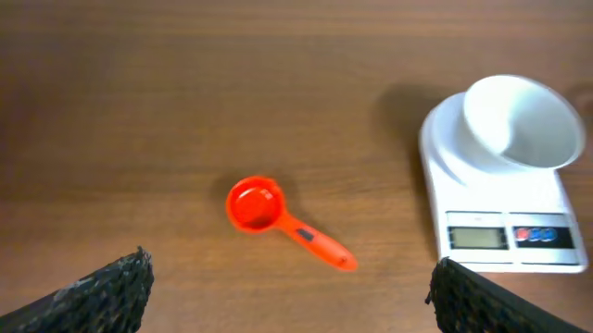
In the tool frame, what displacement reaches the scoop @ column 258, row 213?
left by 42 mm, down by 119 mm and forward by 204 mm
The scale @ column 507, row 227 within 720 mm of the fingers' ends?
yes
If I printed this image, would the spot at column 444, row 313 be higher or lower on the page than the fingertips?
lower
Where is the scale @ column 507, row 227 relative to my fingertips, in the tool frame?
right by 231 mm, down by 131 mm and forward by 194 mm
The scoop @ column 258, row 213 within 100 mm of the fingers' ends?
no
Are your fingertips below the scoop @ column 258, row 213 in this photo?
yes
